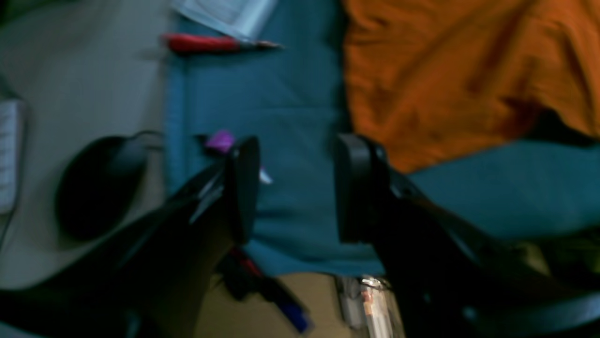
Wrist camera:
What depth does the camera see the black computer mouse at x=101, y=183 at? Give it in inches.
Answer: 10.1
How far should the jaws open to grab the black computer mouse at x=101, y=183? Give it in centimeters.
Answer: 7.4
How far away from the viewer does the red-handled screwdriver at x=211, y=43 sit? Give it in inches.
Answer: 11.8
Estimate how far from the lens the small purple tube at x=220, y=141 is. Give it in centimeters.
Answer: 27.9
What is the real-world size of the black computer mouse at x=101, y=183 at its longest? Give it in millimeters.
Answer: 112
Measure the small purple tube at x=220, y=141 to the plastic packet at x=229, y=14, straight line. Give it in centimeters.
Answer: 16.7
